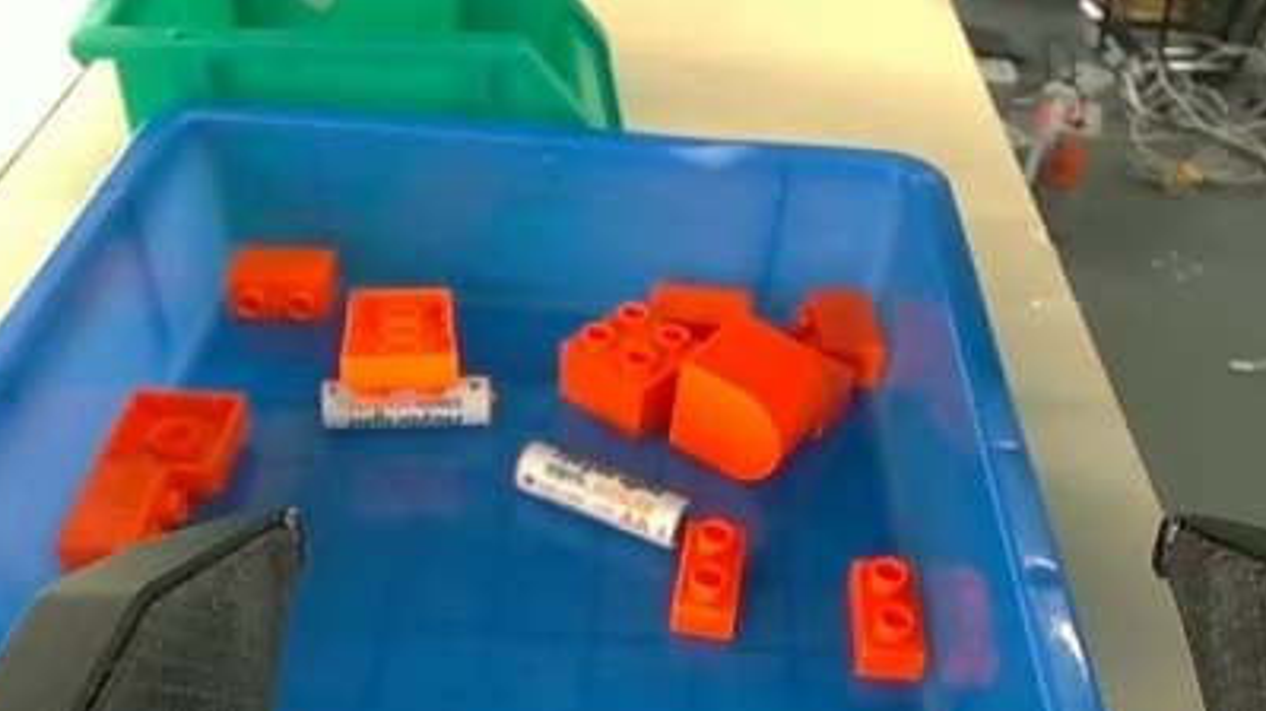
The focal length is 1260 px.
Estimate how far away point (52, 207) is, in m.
0.434
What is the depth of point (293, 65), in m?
0.379
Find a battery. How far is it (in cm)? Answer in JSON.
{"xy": [560, 477], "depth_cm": 32.3}
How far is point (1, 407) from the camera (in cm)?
27.2
